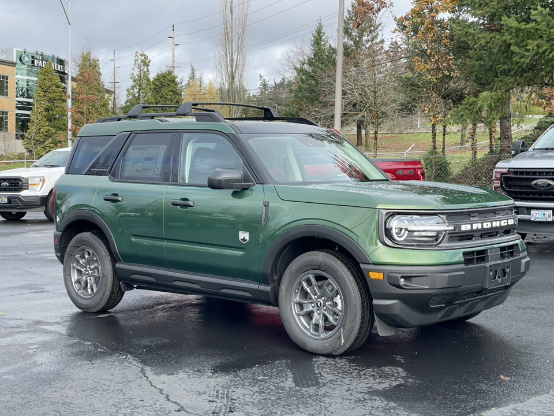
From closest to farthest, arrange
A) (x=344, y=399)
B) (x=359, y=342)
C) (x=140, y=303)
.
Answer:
(x=344, y=399) → (x=359, y=342) → (x=140, y=303)

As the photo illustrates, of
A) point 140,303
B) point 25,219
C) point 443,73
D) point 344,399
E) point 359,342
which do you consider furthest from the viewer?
point 443,73

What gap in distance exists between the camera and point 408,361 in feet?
16.6

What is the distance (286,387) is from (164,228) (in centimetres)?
224

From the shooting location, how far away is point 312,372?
4.81m

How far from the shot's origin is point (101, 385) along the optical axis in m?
4.58

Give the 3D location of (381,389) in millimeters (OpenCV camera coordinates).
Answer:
(703, 1215, 4441)

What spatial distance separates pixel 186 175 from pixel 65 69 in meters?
73.6

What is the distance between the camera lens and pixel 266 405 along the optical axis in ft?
13.6

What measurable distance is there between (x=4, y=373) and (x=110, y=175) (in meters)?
2.47

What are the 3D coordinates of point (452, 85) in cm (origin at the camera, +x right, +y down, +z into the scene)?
(846, -590, 3195)

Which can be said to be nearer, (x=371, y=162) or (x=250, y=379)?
(x=250, y=379)

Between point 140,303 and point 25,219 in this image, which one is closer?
point 140,303

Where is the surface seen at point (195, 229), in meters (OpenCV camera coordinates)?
(-0.72, 0.19, 5.88)

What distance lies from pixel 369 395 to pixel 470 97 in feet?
55.6

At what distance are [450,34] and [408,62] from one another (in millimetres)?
15005

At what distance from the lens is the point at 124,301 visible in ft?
24.7

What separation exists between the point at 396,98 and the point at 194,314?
4231 centimetres

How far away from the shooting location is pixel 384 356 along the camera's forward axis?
520 cm

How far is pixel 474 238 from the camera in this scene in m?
5.06

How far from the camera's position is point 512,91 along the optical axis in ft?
64.7

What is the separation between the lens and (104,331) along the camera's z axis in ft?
20.1

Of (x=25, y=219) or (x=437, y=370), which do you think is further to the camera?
(x=25, y=219)
